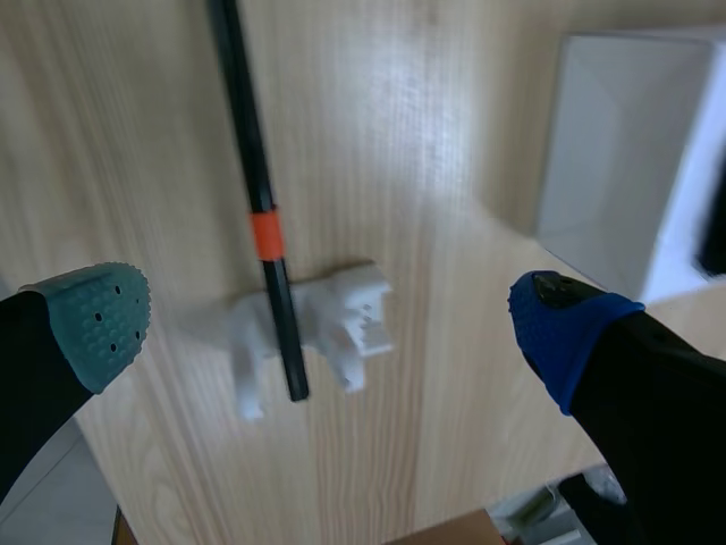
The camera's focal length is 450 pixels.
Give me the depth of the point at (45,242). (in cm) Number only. 18
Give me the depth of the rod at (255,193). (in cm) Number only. 17
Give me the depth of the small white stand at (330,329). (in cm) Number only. 21
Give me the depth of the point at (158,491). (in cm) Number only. 28
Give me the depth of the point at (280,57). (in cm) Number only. 18
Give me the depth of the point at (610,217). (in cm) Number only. 21
